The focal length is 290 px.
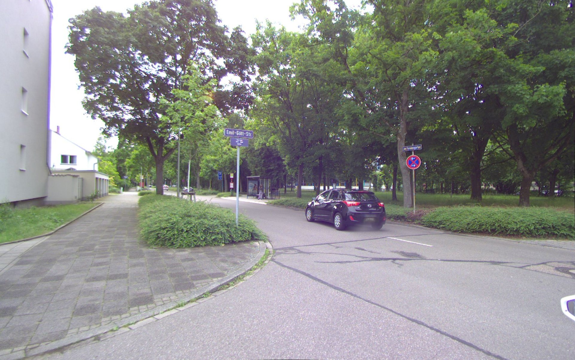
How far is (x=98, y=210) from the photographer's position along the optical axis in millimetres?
15063

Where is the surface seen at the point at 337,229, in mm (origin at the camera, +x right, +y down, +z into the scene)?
(1686, 1574, 10309)

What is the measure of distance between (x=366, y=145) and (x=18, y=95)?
65.7 ft

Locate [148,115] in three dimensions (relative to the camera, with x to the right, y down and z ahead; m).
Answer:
(-9.59, -4.32, 20.06)

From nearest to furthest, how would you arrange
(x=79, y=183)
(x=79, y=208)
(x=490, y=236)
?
(x=490, y=236), (x=79, y=208), (x=79, y=183)

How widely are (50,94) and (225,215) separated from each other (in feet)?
64.6

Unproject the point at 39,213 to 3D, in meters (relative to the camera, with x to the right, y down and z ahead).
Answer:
(-8.81, 1.07, 10.41)

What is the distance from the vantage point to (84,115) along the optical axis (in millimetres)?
21041

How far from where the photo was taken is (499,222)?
1001 cm

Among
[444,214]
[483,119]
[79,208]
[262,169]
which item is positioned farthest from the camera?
[262,169]

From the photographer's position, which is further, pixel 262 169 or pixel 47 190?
pixel 262 169

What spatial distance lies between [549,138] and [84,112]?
1227 inches

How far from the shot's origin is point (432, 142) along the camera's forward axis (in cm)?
1787

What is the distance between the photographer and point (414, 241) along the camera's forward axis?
8.24 metres

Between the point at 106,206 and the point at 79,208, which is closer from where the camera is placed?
the point at 79,208

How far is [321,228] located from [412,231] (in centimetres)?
316

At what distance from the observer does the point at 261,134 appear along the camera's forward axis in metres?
38.3

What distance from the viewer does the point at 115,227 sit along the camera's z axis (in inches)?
366

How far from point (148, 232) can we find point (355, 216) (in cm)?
626

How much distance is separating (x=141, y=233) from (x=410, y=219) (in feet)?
34.2

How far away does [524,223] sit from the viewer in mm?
9756

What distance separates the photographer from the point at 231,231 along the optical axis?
7690 millimetres

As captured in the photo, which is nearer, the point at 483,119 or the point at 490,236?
the point at 490,236
